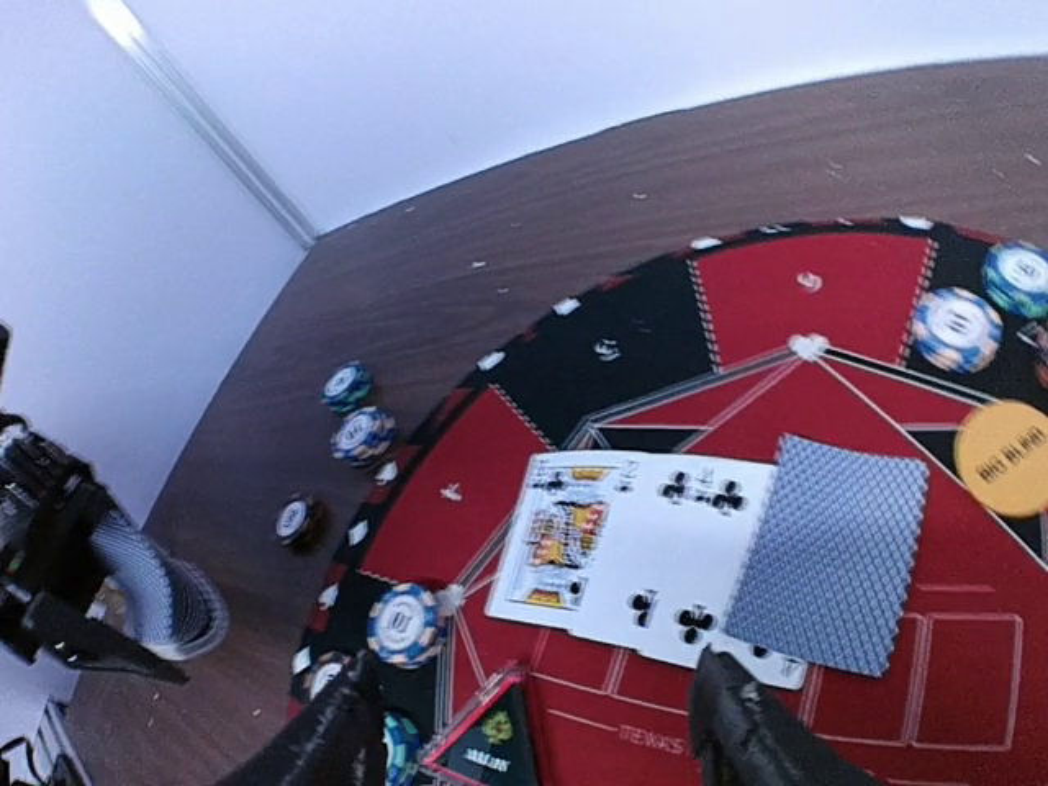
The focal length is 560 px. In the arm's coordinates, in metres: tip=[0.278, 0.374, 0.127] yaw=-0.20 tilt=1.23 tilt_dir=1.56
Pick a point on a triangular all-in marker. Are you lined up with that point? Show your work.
Triangular all-in marker: pixel (485, 749)
Where the gripper would land, going straight down: (696, 735)
Gap right in the image ≈ -0.084 m
Gap up in the image ≈ 0.003 m
Image right, in the arm's axes = (cos(yaw), sin(yaw)) = (cos(-0.20), sin(-0.20)) = (0.980, -0.199)
Image up, in the arm's axes = (-sin(yaw), cos(yaw)) = (0.199, 0.980)
Move = gap right * image right + gap up * image up = -0.084 * (0.980, -0.199) + 0.003 * (0.199, 0.980) = (-0.082, 0.020) m
Target = tip + move = (0.278, 0.374) + (-0.082, 0.020) = (0.196, 0.394) m
Distance to move = sqrt((-0.082)^2 + 0.020^2) = 0.084 m
Lined up (within 0.02 m)? 0.084 >= 0.02, so no
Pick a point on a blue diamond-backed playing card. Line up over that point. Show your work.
Blue diamond-backed playing card: pixel (824, 582)
Where the gripper would land, going straight down: (696, 735)
Gap right in the image ≈ 0.056 m
Gap up in the image ≈ 0.043 m
Image right, in the arm's axes = (cos(yaw), sin(yaw)) = (cos(-0.20), sin(-0.20)) = (0.980, -0.199)
Image up, in the arm's axes = (-sin(yaw), cos(yaw)) = (0.199, 0.980)
Move = gap right * image right + gap up * image up = 0.056 * (0.980, -0.199) + 0.043 * (0.199, 0.980) = (0.063, 0.031) m
Target = tip + move = (0.278, 0.374) + (0.063, 0.031) = (0.341, 0.405) m
Distance to move = sqrt(0.063^2 + 0.031^2) = 0.070 m
Lined up before moving (within 0.02 m)? 0.070 >= 0.02, so no
